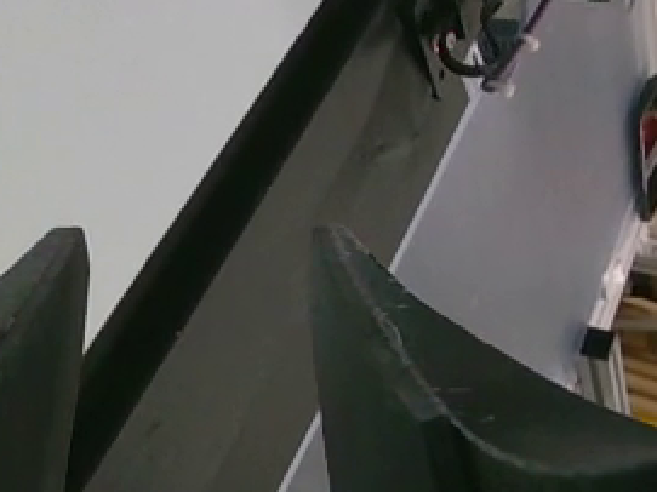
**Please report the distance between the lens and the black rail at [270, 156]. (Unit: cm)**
40.4 centimetres

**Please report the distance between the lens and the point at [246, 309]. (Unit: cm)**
40.1 centimetres

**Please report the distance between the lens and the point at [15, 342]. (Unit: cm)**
9.5 centimetres

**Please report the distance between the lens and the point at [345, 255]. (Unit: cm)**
13.2 centimetres

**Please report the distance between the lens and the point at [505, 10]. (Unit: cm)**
58.7 centimetres

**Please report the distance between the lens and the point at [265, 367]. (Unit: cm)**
42.2 centimetres

